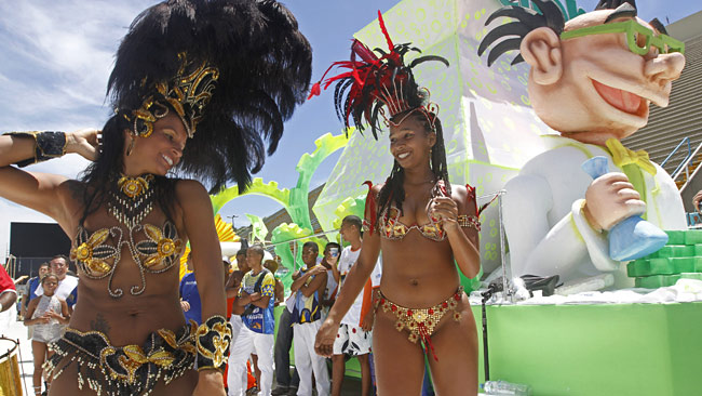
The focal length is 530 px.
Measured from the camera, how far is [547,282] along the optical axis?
481 cm

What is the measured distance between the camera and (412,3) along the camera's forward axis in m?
8.52

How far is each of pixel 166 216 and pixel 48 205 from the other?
0.42 m

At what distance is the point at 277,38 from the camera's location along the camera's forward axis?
203 cm

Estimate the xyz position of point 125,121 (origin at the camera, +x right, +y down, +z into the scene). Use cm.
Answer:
(-80, -27, 186)

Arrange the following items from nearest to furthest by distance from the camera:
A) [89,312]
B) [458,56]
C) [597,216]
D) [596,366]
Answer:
[89,312], [596,366], [597,216], [458,56]

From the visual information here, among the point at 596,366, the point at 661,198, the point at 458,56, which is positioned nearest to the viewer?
the point at 596,366

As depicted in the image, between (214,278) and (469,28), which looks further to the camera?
(469,28)

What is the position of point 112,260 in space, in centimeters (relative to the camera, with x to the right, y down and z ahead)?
(-77, 20, 170)

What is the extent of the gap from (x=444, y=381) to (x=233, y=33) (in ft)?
5.61

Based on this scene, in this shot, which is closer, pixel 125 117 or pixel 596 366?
pixel 125 117

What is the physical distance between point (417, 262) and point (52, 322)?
5.34 meters

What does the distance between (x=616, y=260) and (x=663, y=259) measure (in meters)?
0.40

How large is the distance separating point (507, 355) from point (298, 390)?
233 cm

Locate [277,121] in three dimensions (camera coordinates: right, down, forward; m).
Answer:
(-0.31, -0.32, 2.21)

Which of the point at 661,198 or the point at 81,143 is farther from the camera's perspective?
the point at 661,198

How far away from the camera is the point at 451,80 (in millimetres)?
7465

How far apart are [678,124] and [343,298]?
18552 mm

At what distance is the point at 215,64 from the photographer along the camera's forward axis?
195 cm

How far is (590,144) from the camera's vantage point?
5.89 metres

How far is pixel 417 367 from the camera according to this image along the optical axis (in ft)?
7.95

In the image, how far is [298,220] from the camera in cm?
1122

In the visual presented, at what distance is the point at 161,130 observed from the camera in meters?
1.84
